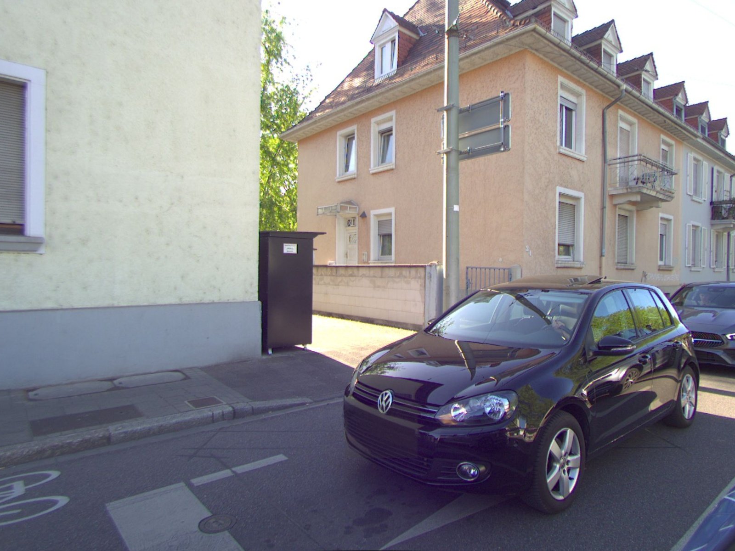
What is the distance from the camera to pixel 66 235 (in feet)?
18.5

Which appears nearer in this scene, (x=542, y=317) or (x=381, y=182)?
(x=542, y=317)

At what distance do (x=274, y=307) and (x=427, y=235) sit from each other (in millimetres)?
8281

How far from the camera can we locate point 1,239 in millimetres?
5141

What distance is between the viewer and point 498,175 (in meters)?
12.7

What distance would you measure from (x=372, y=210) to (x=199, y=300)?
10.8 meters

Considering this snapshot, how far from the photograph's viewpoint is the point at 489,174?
12909 mm

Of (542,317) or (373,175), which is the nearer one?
(542,317)

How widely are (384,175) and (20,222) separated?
12.2 m

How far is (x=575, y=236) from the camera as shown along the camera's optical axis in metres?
14.2

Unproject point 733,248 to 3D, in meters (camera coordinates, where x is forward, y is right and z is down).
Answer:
(25.37, 20.58, -1.48)

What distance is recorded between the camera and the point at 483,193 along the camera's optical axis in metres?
13.1

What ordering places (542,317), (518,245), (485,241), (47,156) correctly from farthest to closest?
1. (485,241)
2. (518,245)
3. (47,156)
4. (542,317)

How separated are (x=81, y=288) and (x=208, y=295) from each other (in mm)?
1600

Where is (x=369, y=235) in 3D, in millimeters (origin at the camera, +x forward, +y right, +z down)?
(17032, 90, -1429)

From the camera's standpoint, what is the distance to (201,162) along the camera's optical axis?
21.8 feet

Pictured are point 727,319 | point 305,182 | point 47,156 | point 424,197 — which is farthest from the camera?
point 305,182

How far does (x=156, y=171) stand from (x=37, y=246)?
1.69 metres

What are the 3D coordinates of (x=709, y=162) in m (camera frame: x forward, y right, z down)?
(22.33, 16.98, -5.38)

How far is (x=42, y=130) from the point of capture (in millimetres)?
5433

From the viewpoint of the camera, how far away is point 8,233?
5335 mm

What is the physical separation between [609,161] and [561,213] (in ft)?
11.0

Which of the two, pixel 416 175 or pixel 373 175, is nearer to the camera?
pixel 416 175
